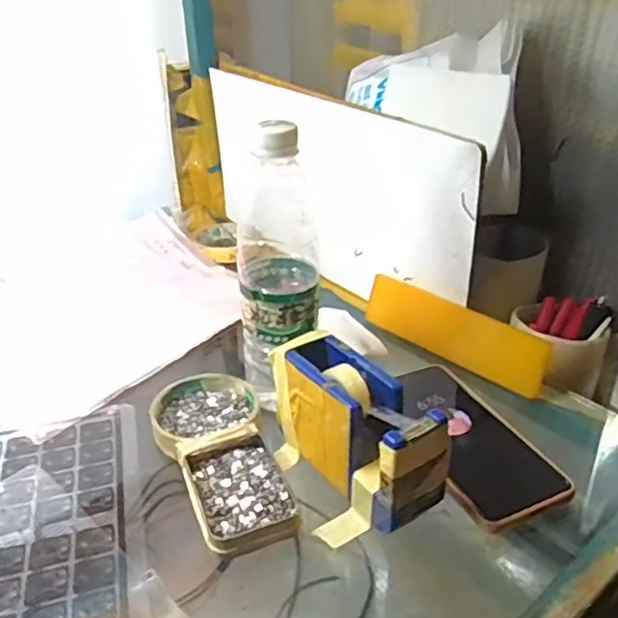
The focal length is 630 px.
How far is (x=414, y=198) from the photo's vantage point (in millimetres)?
575

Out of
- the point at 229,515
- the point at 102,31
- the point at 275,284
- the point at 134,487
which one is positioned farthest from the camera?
the point at 102,31

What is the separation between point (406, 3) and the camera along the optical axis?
711 mm

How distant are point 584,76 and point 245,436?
0.425 metres

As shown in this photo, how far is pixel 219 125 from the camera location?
2.684 ft

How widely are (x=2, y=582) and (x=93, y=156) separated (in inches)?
21.69

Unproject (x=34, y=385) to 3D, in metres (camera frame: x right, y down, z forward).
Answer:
(-0.247, 0.069, 0.562)

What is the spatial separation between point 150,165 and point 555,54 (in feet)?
1.607

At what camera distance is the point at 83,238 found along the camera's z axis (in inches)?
31.93

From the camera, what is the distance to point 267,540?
39.6cm

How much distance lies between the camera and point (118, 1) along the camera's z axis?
2.459 ft

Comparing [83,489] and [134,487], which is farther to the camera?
[134,487]

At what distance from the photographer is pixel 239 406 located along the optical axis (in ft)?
1.675

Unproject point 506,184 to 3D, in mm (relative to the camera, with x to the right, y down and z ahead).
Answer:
(183, -116, 579)

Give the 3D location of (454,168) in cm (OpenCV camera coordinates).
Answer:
(12.1, -11.7, 51.8)

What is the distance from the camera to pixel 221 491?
1.401 feet

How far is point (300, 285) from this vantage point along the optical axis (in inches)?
20.17

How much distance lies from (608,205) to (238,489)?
40.9 centimetres

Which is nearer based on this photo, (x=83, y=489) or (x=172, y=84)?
(x=83, y=489)

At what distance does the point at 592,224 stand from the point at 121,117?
56.0 cm

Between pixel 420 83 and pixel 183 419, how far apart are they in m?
0.404

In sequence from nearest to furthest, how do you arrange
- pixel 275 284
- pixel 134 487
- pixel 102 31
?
pixel 275 284 → pixel 134 487 → pixel 102 31
